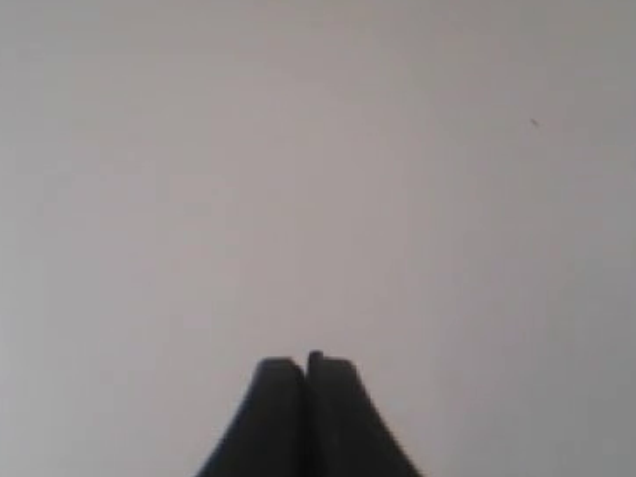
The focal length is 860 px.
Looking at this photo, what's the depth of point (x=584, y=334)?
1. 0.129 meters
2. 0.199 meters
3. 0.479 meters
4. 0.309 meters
4.
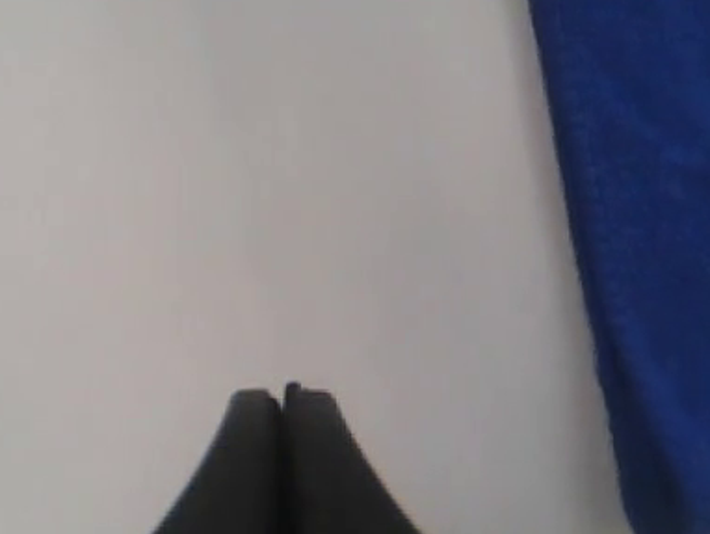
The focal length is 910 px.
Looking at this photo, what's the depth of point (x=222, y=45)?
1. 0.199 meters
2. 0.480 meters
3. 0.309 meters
1.
